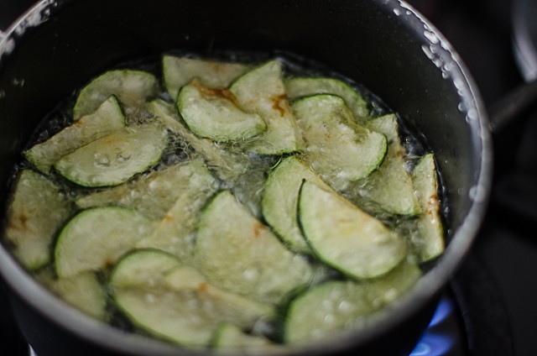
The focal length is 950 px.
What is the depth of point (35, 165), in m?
0.365
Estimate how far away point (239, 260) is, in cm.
33.6
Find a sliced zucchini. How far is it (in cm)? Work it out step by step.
Location: (177, 300)
Edge pixels: (112, 276), (252, 323)
Size in pixels = sqrt((252 - 112)^2 + (323 - 276)^2) = 148 px
Physical size: about 5.0 cm
Depth = focal length * physical size / size in pixels = 950 * 5.0 / 148 = 32.1 cm
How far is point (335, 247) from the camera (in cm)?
33.7
